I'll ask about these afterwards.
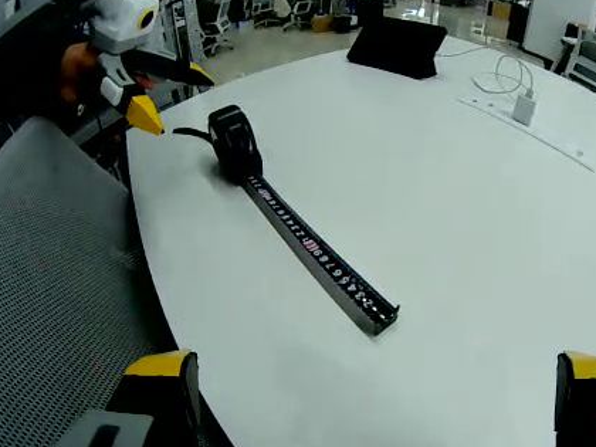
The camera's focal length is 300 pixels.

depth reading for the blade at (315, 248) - 11 inches
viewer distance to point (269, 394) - 8 inches
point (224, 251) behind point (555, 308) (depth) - 5 inches
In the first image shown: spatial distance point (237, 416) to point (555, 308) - 11 inches
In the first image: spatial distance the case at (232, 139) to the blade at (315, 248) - 7 inches
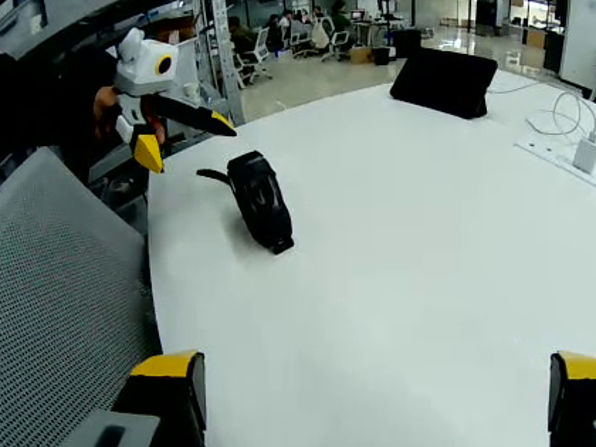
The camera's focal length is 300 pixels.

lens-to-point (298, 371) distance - 8 inches
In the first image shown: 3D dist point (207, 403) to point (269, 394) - 2 inches
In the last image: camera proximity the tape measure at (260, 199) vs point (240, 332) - Point (240, 332)
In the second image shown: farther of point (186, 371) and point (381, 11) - Point (381, 11)
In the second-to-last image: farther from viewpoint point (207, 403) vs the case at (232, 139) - The case at (232, 139)
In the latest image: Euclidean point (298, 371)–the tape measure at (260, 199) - 7 inches
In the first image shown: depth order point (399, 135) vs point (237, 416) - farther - Point (399, 135)
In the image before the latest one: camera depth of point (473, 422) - 6 inches
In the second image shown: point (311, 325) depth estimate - 10 inches
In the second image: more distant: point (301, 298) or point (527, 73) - Point (527, 73)
